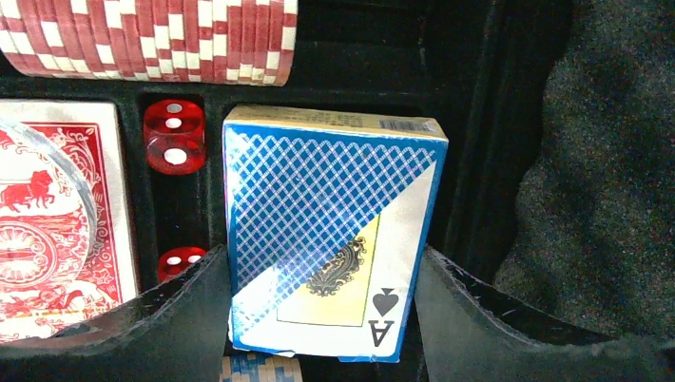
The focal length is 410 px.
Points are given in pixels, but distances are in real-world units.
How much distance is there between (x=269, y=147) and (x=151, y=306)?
5.2 centimetres

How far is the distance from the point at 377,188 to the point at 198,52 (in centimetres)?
6.2

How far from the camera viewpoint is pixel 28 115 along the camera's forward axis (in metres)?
0.11

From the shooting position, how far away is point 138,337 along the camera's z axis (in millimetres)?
70

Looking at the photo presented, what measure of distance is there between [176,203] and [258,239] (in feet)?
0.11

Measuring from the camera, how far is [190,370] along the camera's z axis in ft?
0.31

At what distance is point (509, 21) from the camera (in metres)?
0.13

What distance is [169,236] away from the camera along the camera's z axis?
0.15 meters

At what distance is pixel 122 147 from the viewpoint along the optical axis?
124 millimetres

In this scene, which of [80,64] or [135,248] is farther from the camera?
[135,248]

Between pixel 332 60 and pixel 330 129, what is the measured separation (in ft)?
0.12

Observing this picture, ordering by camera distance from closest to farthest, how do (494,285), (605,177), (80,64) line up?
(80,64), (605,177), (494,285)

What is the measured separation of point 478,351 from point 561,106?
8.9cm

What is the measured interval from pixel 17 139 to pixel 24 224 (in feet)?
0.09

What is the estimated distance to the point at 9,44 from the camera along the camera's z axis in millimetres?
90

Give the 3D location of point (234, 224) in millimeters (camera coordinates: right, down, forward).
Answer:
(-33, 11, 128)

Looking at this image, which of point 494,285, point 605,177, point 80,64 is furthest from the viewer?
point 494,285

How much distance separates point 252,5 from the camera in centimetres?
9.8

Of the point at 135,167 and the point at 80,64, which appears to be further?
the point at 135,167

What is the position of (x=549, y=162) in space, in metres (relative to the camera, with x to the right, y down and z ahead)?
(0.071, -0.009, 0.139)

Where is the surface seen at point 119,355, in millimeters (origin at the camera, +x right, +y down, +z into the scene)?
(-35, 26, 63)

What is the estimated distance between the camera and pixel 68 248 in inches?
4.85
